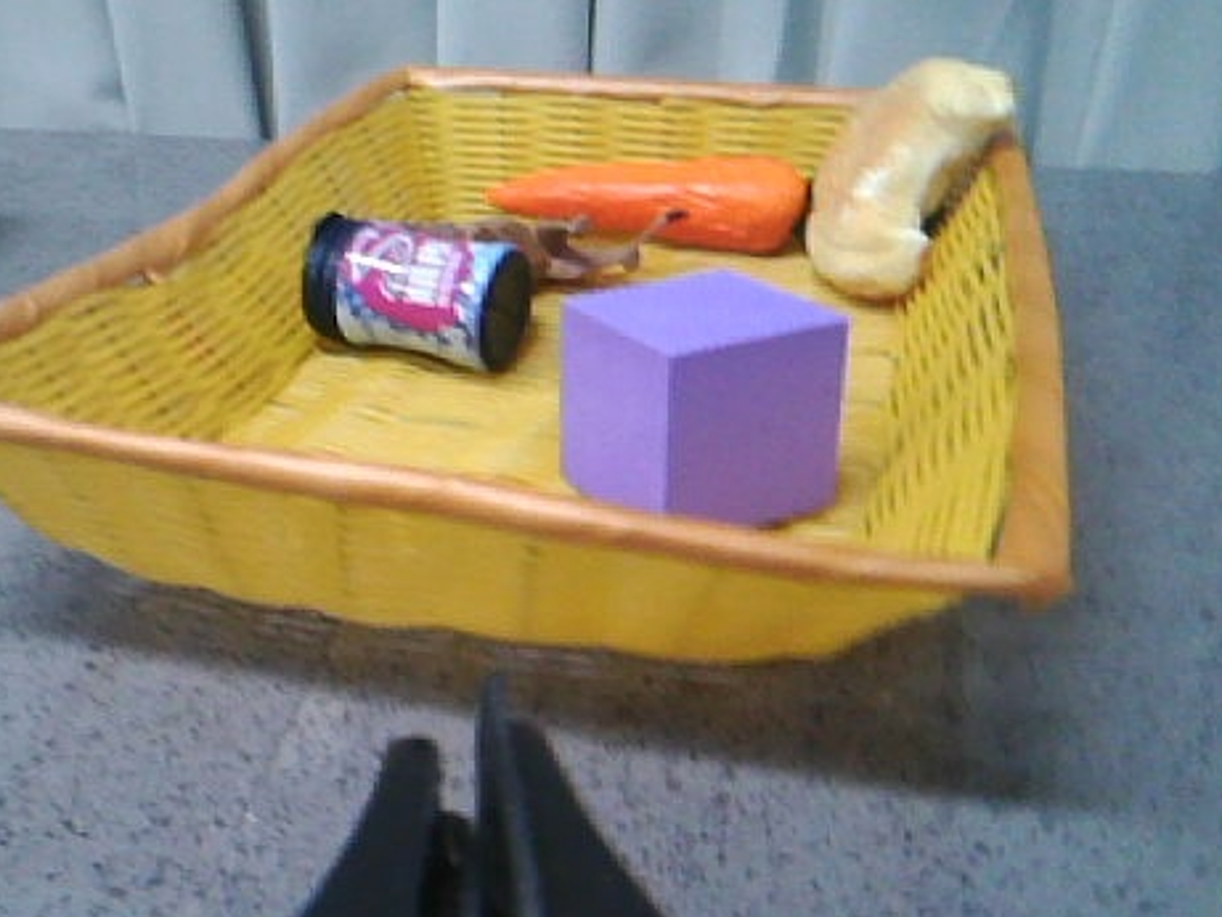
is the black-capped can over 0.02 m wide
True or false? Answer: true
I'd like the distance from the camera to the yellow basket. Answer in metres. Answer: 0.423 m
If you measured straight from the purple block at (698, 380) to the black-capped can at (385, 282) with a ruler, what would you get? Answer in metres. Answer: 0.164 m
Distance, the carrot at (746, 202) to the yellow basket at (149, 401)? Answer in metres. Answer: 0.283 m
